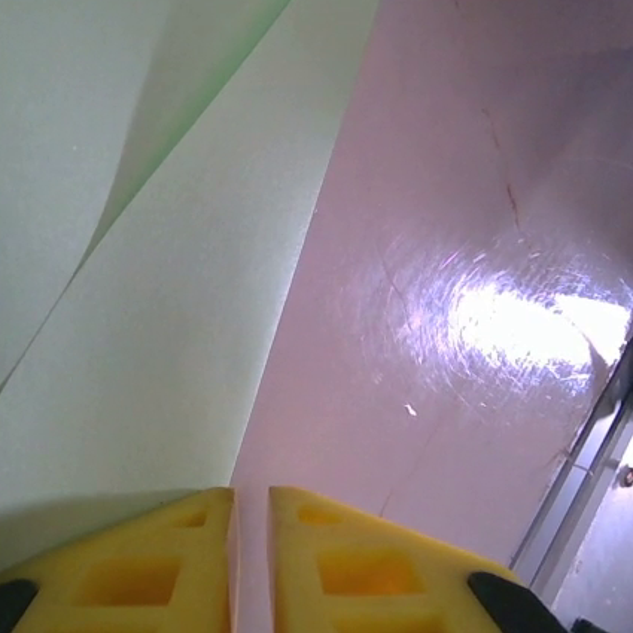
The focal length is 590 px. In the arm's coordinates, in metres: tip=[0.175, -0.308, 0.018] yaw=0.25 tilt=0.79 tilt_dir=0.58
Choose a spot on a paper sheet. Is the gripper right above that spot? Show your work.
Paper sheet: pixel (128, 399)
Where the gripper would land: (235, 507)
Error right in the image ~ -0.020 m
Error up in the image ~ 0.025 m
Image right, in the arm's axes = (cos(yaw), sin(yaw)) = (cos(0.25), sin(0.25)) = (0.969, 0.247)
Image up, in the arm's axes = (-sin(yaw), cos(yaw)) = (-0.247, 0.969)
Move = error right * image right + error up * image up = -0.020 * (0.969, 0.247) + 0.025 * (-0.247, 0.969) = (-0.026, 0.019) m
Goal = tip + move = (0.175, -0.308) + (-0.026, 0.019) = (0.149, -0.289) m
Length of the move = sqrt((-0.026)**2 + 0.019**2) = 0.032 m
Lined up (within 0.02 m)? 0.032 >= 0.02, so no
